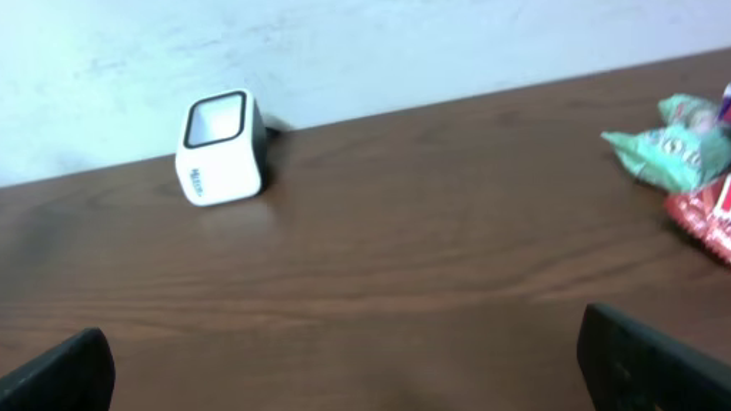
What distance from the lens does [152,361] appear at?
13.19 inches

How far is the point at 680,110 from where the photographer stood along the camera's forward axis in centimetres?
38.9

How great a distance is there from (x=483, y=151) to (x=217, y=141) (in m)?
0.279

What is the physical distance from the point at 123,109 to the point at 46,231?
0.641 ft

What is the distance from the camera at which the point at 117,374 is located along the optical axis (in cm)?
33.1

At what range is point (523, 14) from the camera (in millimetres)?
536

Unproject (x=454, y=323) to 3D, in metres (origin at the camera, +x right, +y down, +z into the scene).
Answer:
(0.058, 0.077, 0.311)

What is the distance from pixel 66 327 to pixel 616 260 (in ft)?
1.436

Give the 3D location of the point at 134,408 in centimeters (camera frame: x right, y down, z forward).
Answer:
(-15.5, 13.7, 30.3)

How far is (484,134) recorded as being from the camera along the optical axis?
508 mm

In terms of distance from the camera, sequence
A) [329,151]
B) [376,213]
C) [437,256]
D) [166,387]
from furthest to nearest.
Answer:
[329,151]
[376,213]
[437,256]
[166,387]

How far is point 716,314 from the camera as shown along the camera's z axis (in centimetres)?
27.9

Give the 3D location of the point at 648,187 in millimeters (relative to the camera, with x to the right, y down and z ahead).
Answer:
(224, -15, 382)

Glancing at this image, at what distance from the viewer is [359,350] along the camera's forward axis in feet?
1.009

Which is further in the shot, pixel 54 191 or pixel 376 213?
pixel 54 191

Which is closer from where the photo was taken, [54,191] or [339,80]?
[339,80]

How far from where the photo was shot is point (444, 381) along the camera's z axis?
0.277 meters

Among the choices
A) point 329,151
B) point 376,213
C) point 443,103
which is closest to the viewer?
point 376,213

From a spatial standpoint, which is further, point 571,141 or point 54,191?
point 54,191

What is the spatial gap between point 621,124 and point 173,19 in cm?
52.0

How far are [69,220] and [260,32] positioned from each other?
33.9 centimetres

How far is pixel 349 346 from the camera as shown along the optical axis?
313mm

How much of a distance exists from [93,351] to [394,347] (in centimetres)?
23.7
